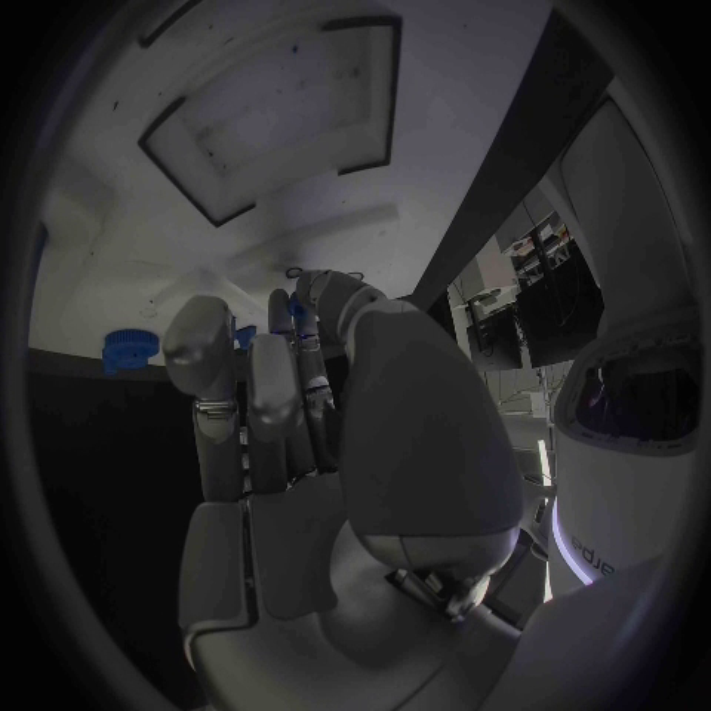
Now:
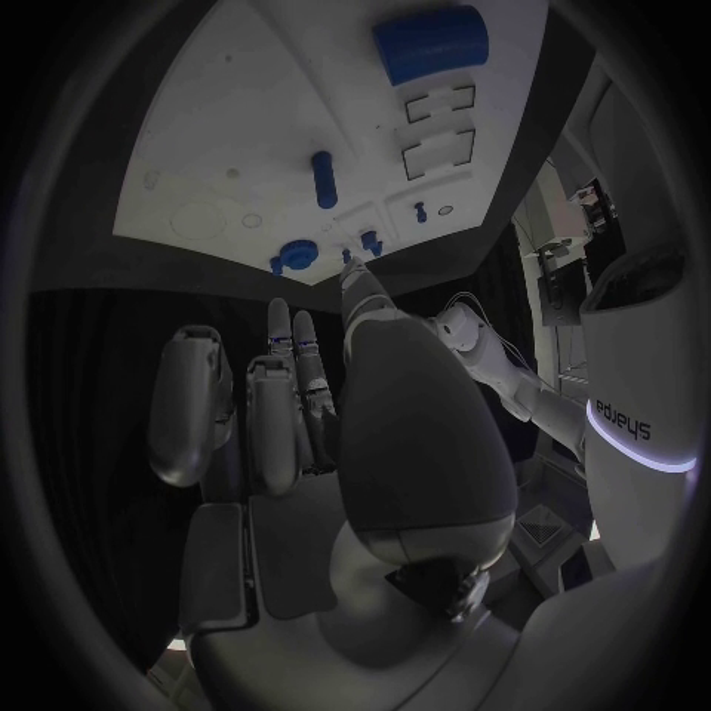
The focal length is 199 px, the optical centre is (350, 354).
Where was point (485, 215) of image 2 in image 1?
[418, 282]
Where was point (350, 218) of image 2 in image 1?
[179, 299]
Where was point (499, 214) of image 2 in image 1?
[439, 277]
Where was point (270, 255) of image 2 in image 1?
[100, 346]
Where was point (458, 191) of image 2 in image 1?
[372, 245]
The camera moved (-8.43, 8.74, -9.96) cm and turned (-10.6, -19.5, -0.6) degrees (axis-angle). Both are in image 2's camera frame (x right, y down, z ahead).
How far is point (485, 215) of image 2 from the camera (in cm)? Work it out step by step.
In image 1: (418, 282)
Lens distortion: too large to triangulate
Depth ≈ 27.0 cm
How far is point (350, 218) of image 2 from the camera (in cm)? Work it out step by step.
In image 1: (179, 299)
Lens distortion: too large to triangulate
Depth ≈ 24.3 cm
